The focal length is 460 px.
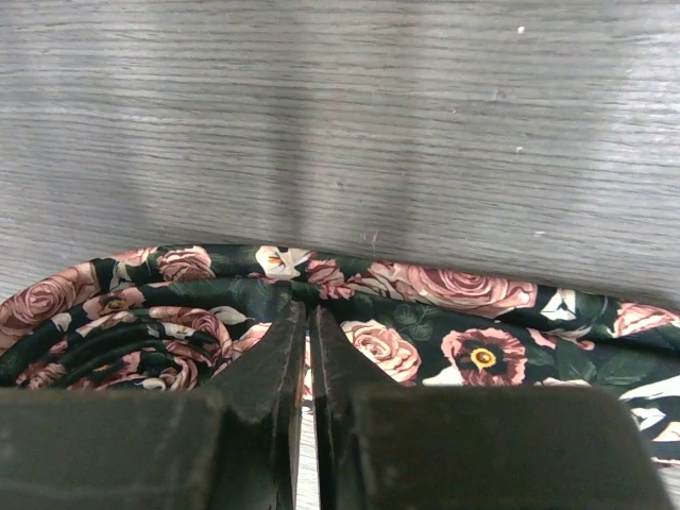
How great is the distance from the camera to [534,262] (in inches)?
4.94

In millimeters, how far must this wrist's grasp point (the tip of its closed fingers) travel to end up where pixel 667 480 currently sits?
129

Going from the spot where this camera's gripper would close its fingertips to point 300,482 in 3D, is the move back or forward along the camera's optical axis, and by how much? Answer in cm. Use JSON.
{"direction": "forward", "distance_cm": 6.1}

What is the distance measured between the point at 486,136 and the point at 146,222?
4.30 inches

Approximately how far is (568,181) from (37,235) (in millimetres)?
179

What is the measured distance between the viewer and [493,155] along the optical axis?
11.4 centimetres

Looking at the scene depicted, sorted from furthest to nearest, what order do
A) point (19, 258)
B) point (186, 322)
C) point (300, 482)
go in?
1. point (300, 482)
2. point (19, 258)
3. point (186, 322)

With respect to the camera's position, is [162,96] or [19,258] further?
[19,258]

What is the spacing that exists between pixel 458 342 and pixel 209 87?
0.323 feet

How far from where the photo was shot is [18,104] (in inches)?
5.50

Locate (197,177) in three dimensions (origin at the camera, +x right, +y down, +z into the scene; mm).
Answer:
(-43, -23, 138)

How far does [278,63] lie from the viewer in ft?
0.38

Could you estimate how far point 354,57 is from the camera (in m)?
0.11

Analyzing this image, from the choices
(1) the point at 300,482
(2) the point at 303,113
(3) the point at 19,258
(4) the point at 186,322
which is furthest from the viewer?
(1) the point at 300,482

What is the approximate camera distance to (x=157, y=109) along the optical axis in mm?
129

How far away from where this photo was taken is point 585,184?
0.367 ft

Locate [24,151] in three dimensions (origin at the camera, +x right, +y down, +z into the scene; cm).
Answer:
(-10.7, -3.5, 14.9)

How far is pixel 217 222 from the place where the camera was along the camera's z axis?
144 mm

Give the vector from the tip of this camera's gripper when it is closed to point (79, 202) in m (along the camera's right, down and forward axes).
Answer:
(-0.080, -0.038, 0.006)

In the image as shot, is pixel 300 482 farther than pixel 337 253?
Yes

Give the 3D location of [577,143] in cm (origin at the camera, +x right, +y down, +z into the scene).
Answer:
(5.4, -2.5, 10.8)

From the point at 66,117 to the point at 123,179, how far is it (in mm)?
25

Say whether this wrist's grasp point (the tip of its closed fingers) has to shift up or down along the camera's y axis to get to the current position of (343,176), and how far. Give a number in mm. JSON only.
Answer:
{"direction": "up", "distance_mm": 41}

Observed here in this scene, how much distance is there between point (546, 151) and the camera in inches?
4.34

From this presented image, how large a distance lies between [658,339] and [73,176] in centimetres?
18.0

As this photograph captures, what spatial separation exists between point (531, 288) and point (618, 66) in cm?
5.6

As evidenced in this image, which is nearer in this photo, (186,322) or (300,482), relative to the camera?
(186,322)
